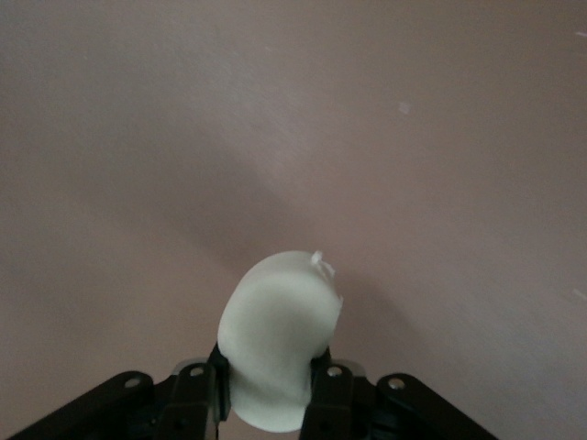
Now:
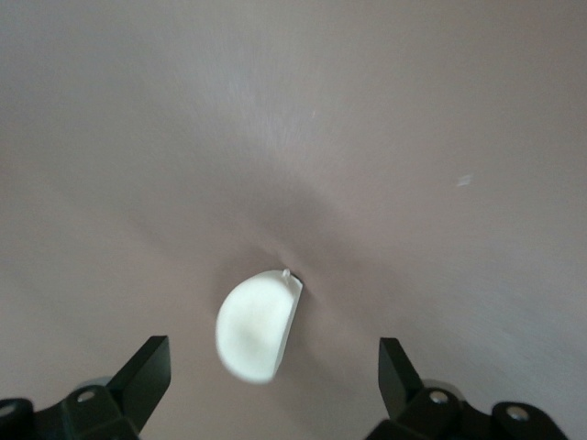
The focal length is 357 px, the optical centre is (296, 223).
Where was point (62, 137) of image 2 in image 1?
[31, 67]
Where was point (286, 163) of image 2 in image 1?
[238, 90]
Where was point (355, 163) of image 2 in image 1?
[300, 89]
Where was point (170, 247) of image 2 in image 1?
[129, 171]
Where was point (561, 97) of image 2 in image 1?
[483, 27]
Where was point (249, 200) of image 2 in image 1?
[203, 125]
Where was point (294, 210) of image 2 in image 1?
[245, 133]
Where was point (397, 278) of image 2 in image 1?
[338, 196]
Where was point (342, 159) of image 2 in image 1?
[288, 86]
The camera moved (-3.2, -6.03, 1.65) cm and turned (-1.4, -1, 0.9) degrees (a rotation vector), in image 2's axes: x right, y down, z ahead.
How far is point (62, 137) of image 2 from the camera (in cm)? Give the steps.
Same point in image 1: (31, 67)
Lens distortion: small
Corrected for the turn = (31, 67) rotated by (1.4, 1, -0.9) degrees = (35, 63)
Shift in y = 63 − 137 = -74 px
Pixels from centre = 63 − 223 = -160 px
Depth = (focal length × move down − pixels from centre × move ahead) / shift = (357 × (-6.03) − (-160) × 1.65) / (-74) = (-2152.71 − (-264)) / (-74) = -1888.71 / (-74) = 25.5 cm
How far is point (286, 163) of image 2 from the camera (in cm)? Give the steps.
Same point in image 1: (238, 90)
Lens distortion: small
Corrected for the turn = (238, 90) rotated by (1.4, 1, -0.9) degrees = (242, 81)
Shift in y = 81 − 163 = -82 px
Pixels from centre = 81 − 223 = -142 px
Depth = (focal length × move down − pixels from centre × move ahead) / shift = (357 × (-6.03) − (-142) × 1.65) / (-82) = (-2152.71 − (-234.3)) / (-82) = -1918.41 / (-82) = 23.4 cm
